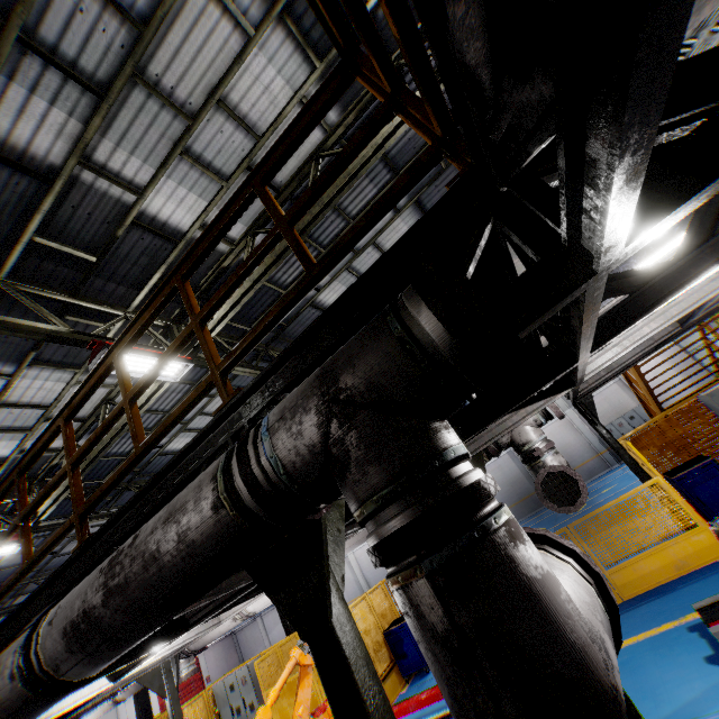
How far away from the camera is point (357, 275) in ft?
32.8

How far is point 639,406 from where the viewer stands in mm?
21188

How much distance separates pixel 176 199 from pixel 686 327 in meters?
10.3

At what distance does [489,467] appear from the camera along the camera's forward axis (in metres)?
25.3

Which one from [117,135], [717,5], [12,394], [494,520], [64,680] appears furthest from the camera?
[12,394]

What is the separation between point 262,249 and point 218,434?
1.29 metres

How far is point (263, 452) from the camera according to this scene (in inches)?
57.8

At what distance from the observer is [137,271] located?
677 centimetres

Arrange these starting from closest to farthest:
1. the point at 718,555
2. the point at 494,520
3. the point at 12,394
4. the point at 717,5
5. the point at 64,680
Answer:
1. the point at 494,520
2. the point at 717,5
3. the point at 64,680
4. the point at 718,555
5. the point at 12,394

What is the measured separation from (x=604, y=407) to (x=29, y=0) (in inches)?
1081

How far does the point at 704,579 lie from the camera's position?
19.8ft

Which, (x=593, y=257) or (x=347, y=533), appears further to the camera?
(x=347, y=533)

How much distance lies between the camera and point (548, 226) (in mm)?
1588

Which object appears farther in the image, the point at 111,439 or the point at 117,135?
the point at 111,439

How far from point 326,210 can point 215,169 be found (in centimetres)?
195

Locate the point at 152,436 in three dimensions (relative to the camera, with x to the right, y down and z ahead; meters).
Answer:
(-1.57, 0.58, 2.73)

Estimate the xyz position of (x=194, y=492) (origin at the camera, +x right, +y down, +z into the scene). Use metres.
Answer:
(-0.75, 0.60, 1.63)

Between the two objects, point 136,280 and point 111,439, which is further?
point 111,439

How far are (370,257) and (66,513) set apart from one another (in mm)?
13491

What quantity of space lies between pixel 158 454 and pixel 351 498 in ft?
43.3

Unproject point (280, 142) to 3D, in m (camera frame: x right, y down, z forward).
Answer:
(-0.56, -1.53, 2.54)

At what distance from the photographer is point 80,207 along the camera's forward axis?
5.50 m

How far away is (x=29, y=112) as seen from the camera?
175 inches
